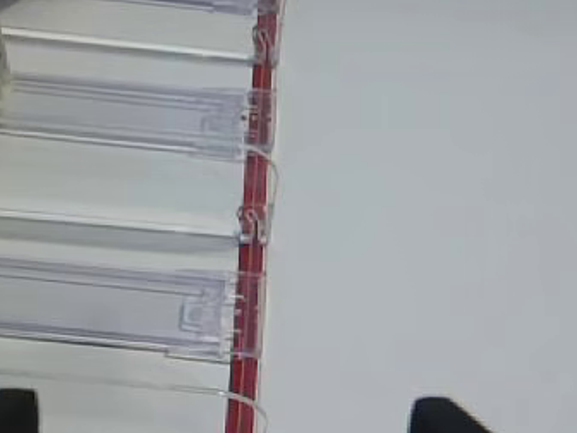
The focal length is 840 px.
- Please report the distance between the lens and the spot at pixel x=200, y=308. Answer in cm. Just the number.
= 33
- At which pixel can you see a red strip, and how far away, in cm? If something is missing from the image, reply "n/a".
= x=258, y=270, 35 centimeters
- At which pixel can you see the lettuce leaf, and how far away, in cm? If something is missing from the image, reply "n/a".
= n/a
